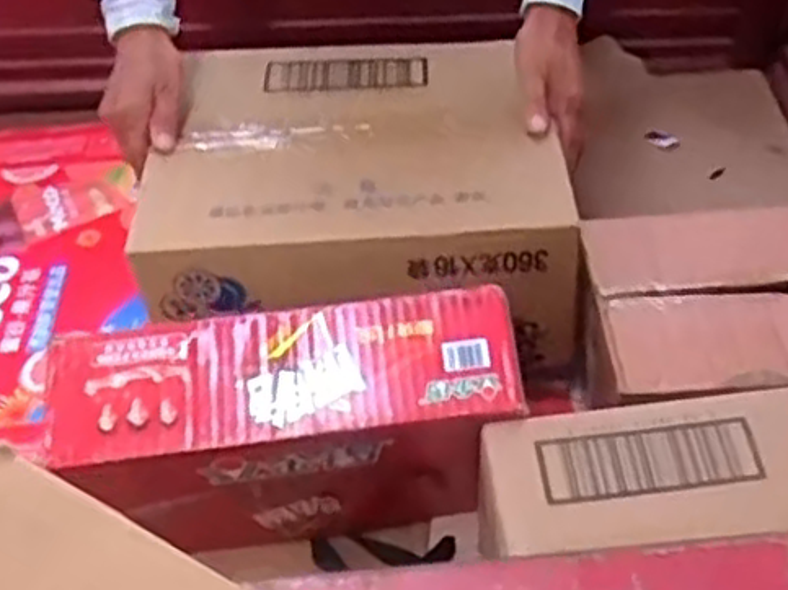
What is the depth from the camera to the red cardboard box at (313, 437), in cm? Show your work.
Opposite edges: (46, 456), (523, 393)
Actual size parallel to the image plane: about 37.9 cm
Size in pixels = sqrt((523 - 46)^2 + (456 - 393)^2) = 481 px
Focal length: about 1040 px
Depth = focal length * actual size / size in pixels = 1040 * 37.9 / 481 = 81.9 cm
